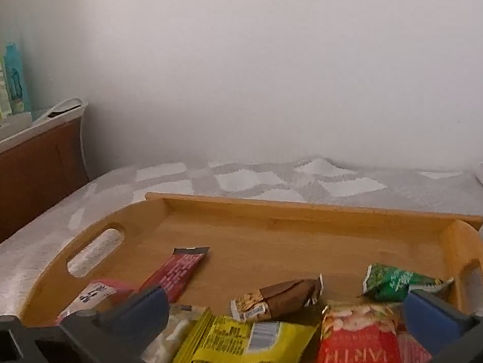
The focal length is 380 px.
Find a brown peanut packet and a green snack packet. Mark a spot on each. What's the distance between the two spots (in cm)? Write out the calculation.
Brown peanut packet: at (282, 299), depth ≈ 24.9 cm
Green snack packet: at (384, 283), depth ≈ 26.0 cm
Gap across the image ≈ 7.3 cm
Depth gap = 26.0 − 24.9 = 1.1 cm
Total distance = √(gap across the image² + depth gap²) = √(7.3² + 1.1²) = 7.4 cm
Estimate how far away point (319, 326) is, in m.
0.239
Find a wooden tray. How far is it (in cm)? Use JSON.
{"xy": [262, 243], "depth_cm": 36.3}
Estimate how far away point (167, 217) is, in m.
0.423
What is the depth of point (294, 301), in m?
0.246
